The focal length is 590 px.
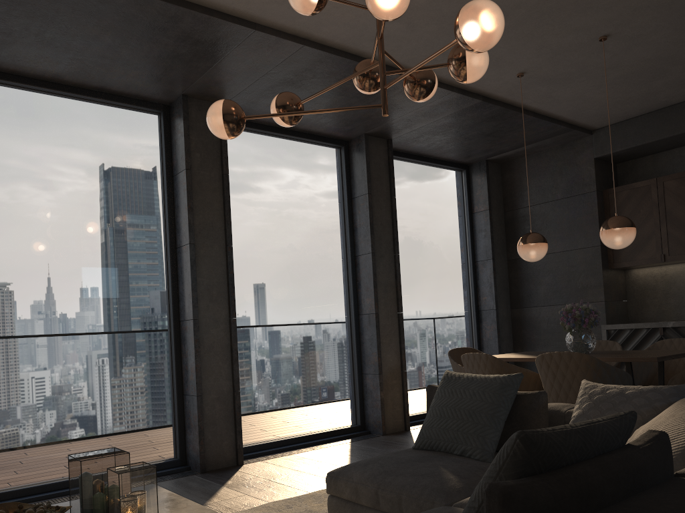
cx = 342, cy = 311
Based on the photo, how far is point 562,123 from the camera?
6012 millimetres

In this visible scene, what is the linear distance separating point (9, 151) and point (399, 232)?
12.5 ft

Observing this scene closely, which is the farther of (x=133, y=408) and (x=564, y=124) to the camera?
(x=564, y=124)

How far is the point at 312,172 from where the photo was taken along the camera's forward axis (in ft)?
19.1

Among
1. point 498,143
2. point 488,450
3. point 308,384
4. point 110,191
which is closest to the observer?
point 488,450

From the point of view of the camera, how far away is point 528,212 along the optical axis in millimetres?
7022

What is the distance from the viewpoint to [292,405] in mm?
5512

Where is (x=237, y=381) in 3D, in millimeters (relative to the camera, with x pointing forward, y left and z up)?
(4844, 858, -579)

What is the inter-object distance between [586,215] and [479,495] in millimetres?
5707

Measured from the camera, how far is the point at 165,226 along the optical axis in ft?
15.9

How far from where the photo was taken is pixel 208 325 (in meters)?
4.75

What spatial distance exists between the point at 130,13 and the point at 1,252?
6.11 feet

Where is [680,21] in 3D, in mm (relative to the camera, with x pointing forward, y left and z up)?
(4106, -2350, 2011)

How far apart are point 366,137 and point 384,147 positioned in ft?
0.90

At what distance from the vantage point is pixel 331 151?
6001mm

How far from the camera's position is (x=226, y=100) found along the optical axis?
2.85 meters

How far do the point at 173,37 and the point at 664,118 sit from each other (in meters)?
4.69

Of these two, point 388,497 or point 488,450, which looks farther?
point 488,450

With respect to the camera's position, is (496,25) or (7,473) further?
(7,473)

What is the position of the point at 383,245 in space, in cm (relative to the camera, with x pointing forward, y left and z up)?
(600, -42, 66)

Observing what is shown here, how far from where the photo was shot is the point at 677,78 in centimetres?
510

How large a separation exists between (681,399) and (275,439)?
364 centimetres

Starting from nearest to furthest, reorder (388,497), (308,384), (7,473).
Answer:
1. (388,497)
2. (7,473)
3. (308,384)
